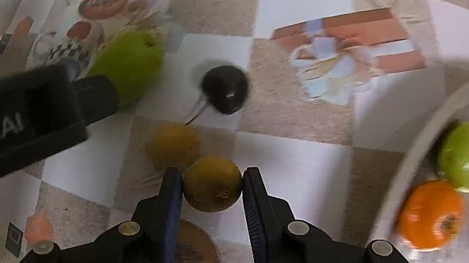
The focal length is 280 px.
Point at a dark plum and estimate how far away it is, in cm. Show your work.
Location: (224, 91)
Edge pixels: (199, 91), (243, 105)
Span in the image = sqrt((243 - 199)**2 + (105 - 91)**2) = 46 px
Actual span ~ 2.5 cm
Depth = focal length * actual span / span in the image = 280 * 2.5 / 46 = 15.2 cm
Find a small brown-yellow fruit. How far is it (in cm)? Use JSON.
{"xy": [212, 184], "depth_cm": 11.5}
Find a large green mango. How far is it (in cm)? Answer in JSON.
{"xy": [130, 65], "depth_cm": 15.2}
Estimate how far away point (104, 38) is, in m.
0.20
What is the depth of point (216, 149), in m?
0.16
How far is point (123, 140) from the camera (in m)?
0.17
